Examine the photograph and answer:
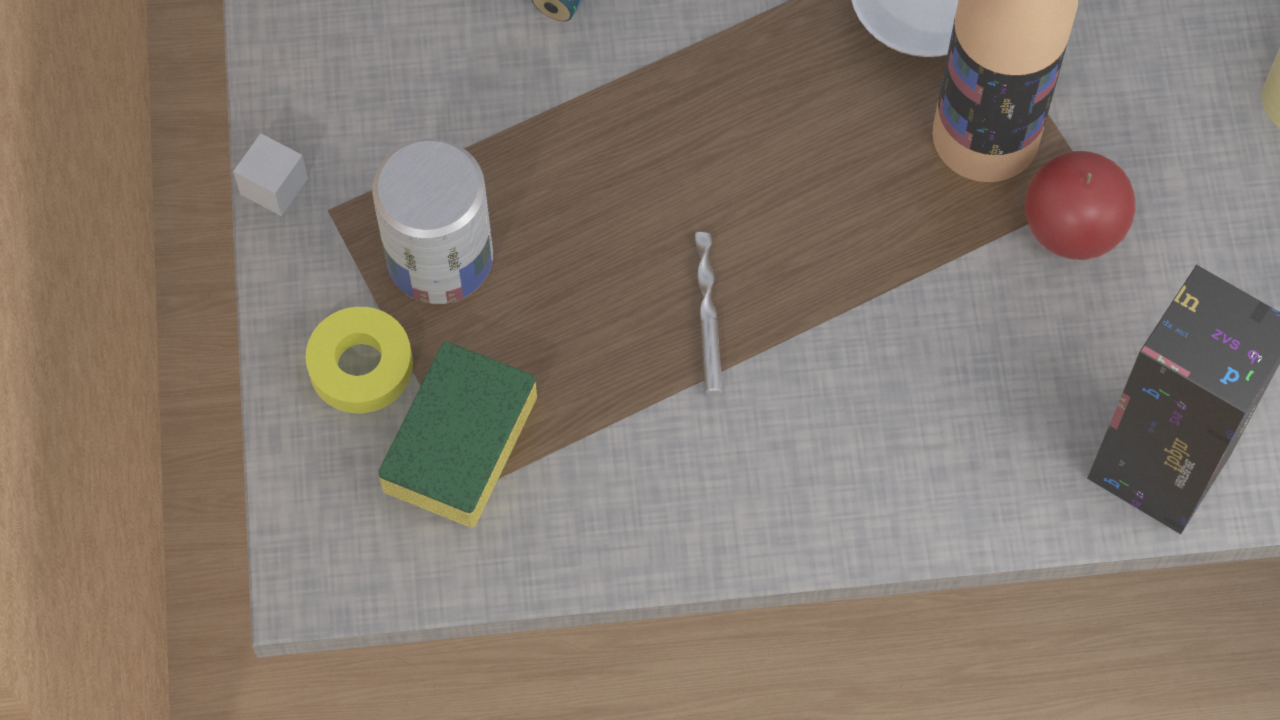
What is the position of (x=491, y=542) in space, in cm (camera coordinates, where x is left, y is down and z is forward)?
(9.9, 12.1, 177.1)

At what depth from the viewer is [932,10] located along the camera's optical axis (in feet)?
6.330

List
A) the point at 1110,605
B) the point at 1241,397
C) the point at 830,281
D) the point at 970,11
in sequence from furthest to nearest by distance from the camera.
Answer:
the point at 1110,605, the point at 830,281, the point at 970,11, the point at 1241,397

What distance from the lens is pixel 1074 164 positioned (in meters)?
1.807

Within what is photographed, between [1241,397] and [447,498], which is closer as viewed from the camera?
[1241,397]

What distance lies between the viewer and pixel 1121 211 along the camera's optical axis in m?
1.803

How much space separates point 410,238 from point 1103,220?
46.6 cm

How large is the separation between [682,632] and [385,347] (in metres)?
0.736

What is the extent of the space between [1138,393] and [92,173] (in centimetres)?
102.5

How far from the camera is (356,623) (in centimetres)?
174.8

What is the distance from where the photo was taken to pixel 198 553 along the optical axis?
2.494m

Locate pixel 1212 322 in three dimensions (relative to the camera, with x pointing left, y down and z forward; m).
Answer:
(-0.344, -0.023, 1.602)

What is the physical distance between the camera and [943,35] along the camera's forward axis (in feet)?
6.302

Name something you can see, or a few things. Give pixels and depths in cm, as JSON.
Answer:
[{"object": "cube", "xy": [270, 174], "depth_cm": 184.4}]

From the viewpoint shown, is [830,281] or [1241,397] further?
[830,281]

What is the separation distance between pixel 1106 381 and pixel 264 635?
592 millimetres

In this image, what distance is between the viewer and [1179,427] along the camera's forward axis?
1.645 meters

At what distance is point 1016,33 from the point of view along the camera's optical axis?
1.700 m
